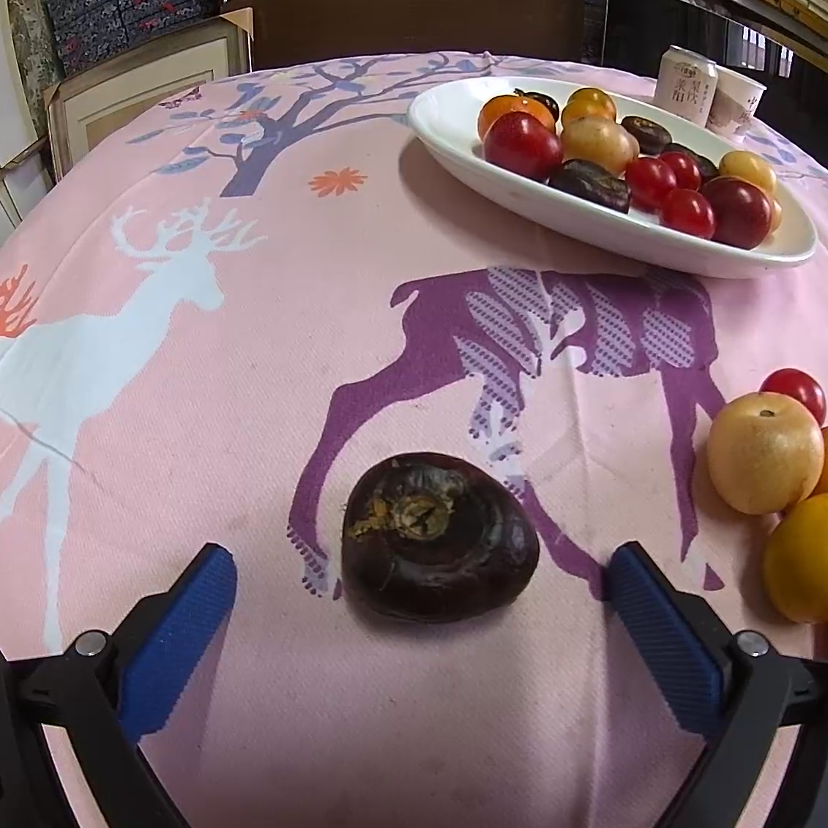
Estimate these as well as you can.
Taking x to grow rightward, would the offset dx = x_object - x_centre for the paper cup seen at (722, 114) be positive or negative?
=> Positive.
Reading the picture upward from its lower edge, which comes last, the paper cup or the chestnut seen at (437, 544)?
=> The paper cup.
After turning the image 90 degrees clockwise, is the paper cup above or below the chestnut?
=> Below.
With equal real widths, which would appear narrower in the image: the paper cup or the chestnut?
=> The paper cup.
Would a stick that only spans the distance from the camera to the paper cup be long enough to touch the chestnut from the camera?
=> Yes.
